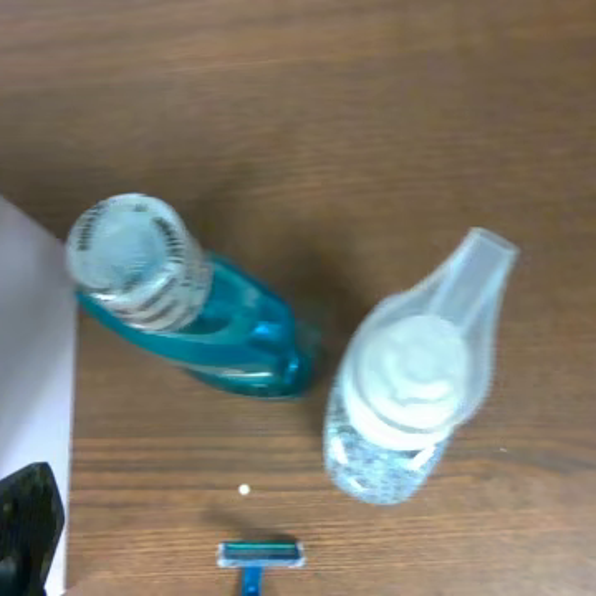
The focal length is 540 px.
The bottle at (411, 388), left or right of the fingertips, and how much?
Estimate: 24 mm to the right.

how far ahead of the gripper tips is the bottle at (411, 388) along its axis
That'd be 42 mm.

